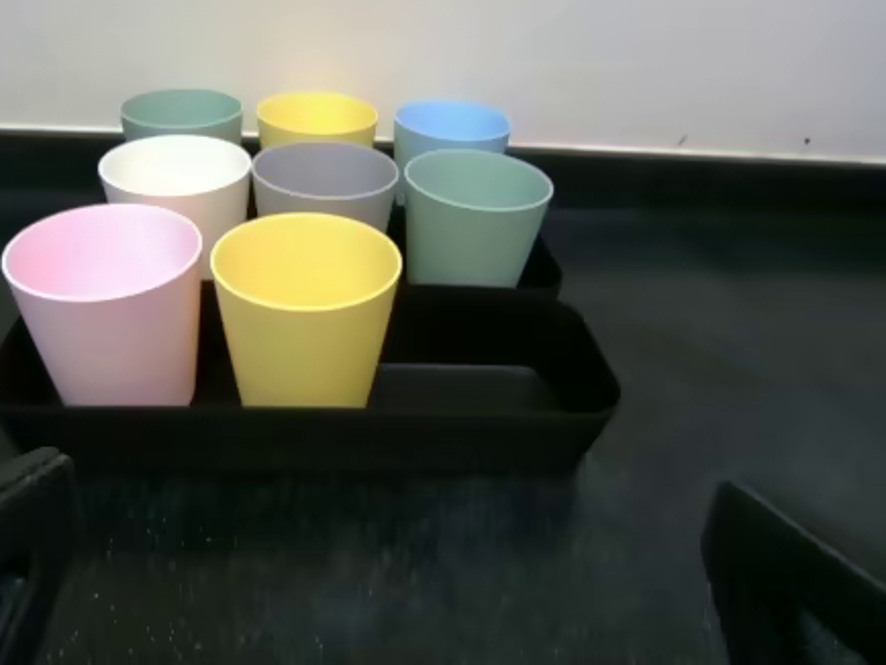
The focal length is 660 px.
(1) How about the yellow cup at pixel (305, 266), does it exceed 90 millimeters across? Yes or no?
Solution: No
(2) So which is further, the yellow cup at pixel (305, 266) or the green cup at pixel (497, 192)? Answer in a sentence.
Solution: I think the green cup.
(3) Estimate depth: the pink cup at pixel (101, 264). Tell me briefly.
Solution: Roughly 290 millimeters.
